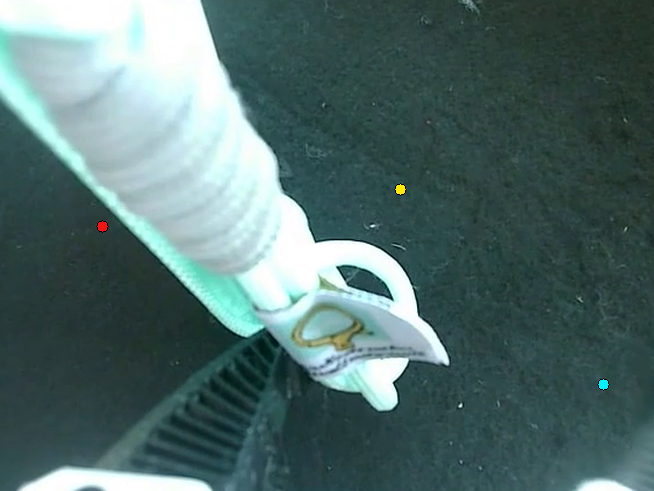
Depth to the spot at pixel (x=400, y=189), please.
Looks like 0.212 meters.
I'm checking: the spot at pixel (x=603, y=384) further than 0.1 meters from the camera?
Yep
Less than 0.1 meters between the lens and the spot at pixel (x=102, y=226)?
Nope
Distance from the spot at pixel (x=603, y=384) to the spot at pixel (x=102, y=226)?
The distance is about 0.197 meters.
